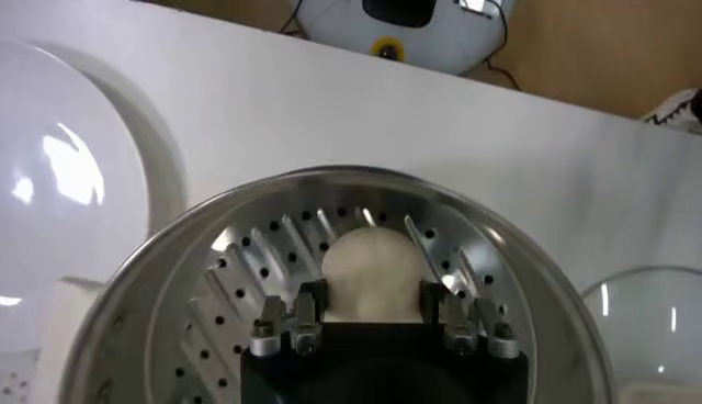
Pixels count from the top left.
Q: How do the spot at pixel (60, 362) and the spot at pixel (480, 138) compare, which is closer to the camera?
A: the spot at pixel (60, 362)
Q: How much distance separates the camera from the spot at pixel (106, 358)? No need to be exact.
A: about 20 centimetres
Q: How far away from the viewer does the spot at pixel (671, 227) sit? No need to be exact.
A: about 41 centimetres
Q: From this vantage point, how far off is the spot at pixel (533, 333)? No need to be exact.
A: about 26 centimetres
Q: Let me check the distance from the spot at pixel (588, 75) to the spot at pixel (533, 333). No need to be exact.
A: about 116 centimetres
